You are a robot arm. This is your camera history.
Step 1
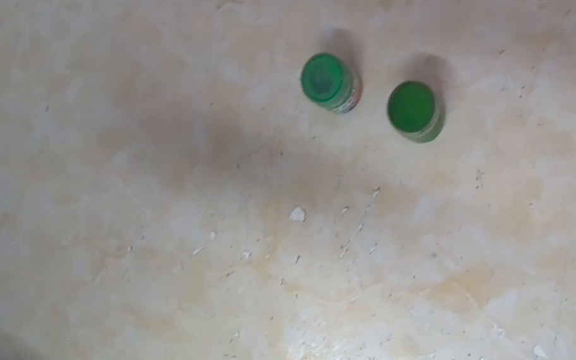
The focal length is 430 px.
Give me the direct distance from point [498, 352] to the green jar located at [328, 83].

Close to 20.7 cm.

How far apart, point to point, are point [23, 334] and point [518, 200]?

Close to 48.1 cm.

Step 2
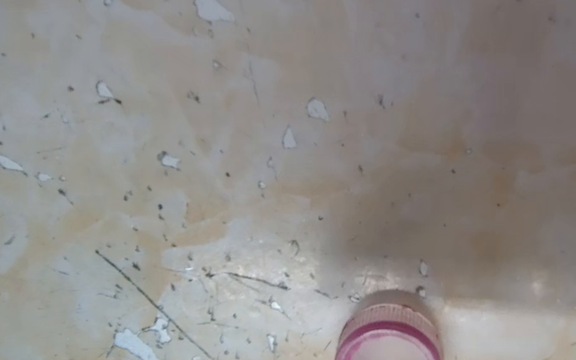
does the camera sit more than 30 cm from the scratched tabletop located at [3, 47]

nope

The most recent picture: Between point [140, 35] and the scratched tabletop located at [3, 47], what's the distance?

Looks like 4.0 cm.

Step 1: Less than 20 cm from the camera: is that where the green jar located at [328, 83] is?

nope

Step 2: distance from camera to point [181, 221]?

14.1 cm from the camera.

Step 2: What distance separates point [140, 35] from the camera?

I'd say 13.1 cm.

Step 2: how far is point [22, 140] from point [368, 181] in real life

Straight line: 10.2 cm.

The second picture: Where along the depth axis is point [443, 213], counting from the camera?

Maybe 11.4 cm.

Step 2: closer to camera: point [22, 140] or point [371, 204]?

Point [371, 204] is in front.

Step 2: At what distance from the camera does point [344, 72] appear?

11.6 cm or so.

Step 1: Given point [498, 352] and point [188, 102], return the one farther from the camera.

Point [188, 102] is further away.

